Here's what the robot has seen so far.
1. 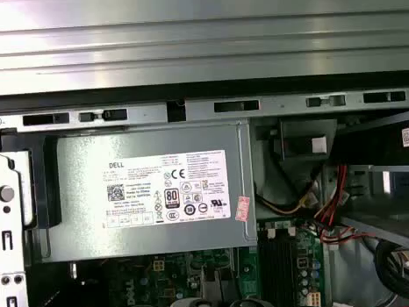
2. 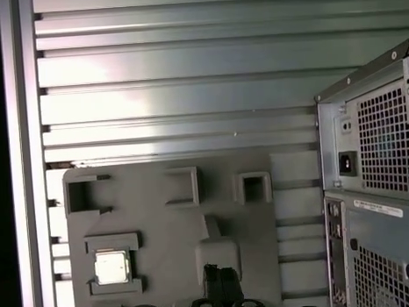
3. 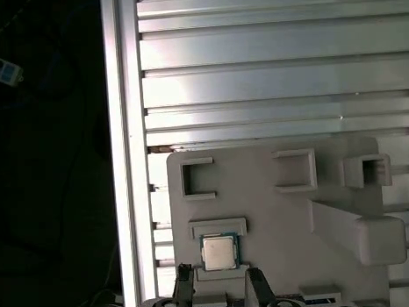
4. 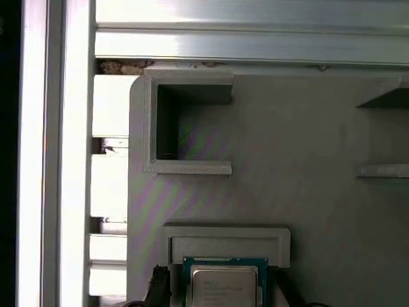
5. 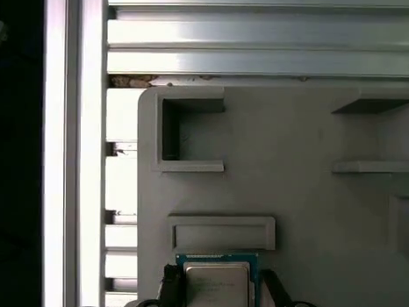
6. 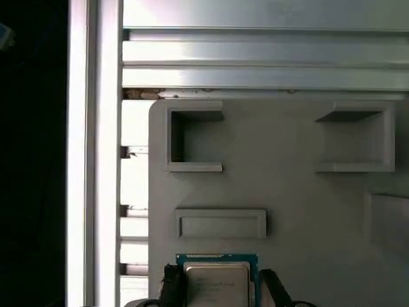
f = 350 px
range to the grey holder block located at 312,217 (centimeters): 22.5
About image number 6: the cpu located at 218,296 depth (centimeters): 15.2
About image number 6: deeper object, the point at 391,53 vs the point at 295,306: point at 391,53
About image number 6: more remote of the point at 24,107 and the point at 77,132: point at 24,107
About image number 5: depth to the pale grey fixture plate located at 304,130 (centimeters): 19.4
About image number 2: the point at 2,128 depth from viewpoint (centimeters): 121.0
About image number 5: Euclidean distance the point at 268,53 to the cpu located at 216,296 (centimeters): 13.6
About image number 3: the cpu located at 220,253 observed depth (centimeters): 34.1
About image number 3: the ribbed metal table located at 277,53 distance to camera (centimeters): 36.8
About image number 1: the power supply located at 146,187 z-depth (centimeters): 21.4
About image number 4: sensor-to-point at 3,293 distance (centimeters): 100.6
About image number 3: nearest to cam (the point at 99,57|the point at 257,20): point at 257,20
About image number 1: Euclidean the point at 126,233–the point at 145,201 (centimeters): 2.3
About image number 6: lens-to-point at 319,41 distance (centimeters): 23.7
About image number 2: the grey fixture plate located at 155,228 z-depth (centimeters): 36.2
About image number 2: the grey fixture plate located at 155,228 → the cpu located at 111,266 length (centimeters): 5.8
